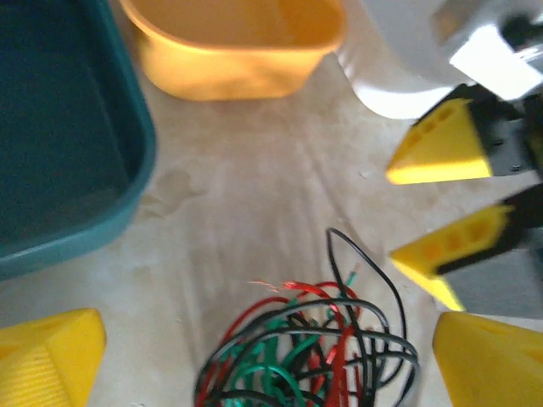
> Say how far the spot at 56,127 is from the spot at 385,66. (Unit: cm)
25.0 cm.
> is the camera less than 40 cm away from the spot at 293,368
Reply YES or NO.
YES.
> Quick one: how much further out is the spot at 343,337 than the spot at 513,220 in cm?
2.6 cm.
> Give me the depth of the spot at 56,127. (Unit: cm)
21.8 cm.
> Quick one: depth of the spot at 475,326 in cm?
7.9 cm.
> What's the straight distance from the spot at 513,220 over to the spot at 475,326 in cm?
7.0 cm.
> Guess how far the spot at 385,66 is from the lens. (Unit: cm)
27.2 cm.
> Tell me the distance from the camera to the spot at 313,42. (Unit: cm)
27.7 cm.
